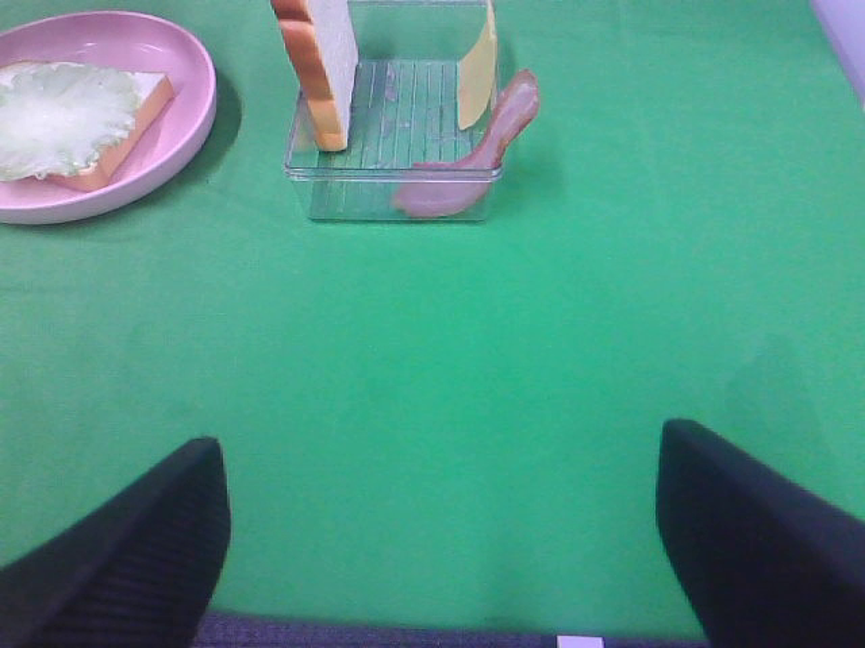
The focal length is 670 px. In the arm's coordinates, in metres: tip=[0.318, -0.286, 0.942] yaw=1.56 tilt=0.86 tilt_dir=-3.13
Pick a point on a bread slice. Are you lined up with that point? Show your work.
Bread slice: at (316, 27)
Where the gripper would land if lowered vertically: (431, 593)
Gap right in the image: about -0.066 m
Gap up in the image: about 0.301 m
Image right, in the arm's axes = (cos(yaw), sin(yaw)) = (cos(1.56), sin(1.56)) = (0.011, 1.000)
Image up, in the arm's axes = (-sin(yaw), cos(yaw)) = (-1.000, 0.011)
Move = gap right * image right + gap up * image up = -0.066 * (0.011, 1.000) + 0.301 * (-1.000, 0.011) = (-0.302, -0.063) m
Target = tip + move = (0.318, -0.286) + (-0.302, -0.063) = (0.016, -0.349) m
Length of the move = sqrt((-0.302)^2 + (-0.063)^2) = 0.309 m
Lined up (within 0.02 m)? 0.309 >= 0.02, so no
